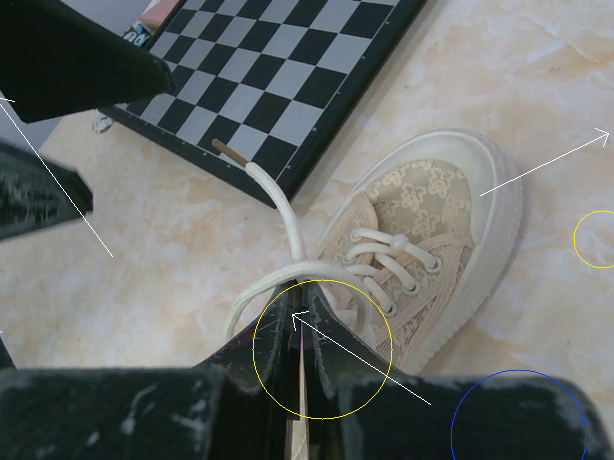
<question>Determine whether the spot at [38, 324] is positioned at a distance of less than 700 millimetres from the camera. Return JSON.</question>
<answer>{"value": true}</answer>
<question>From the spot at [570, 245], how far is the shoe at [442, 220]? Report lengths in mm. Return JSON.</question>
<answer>{"value_mm": 74}</answer>
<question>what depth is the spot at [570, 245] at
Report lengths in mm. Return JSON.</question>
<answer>{"value_mm": 227}</answer>
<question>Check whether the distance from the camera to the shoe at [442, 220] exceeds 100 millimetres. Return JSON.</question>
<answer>{"value": true}</answer>
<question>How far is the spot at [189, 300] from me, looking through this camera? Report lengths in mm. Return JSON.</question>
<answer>{"value_mm": 337}</answer>
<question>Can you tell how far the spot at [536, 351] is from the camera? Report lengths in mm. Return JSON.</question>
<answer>{"value_mm": 215}</answer>
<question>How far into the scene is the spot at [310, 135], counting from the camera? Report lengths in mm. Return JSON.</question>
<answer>{"value_mm": 321}</answer>
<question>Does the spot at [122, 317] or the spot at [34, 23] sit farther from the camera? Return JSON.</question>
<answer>{"value": "spot at [122, 317]"}</answer>
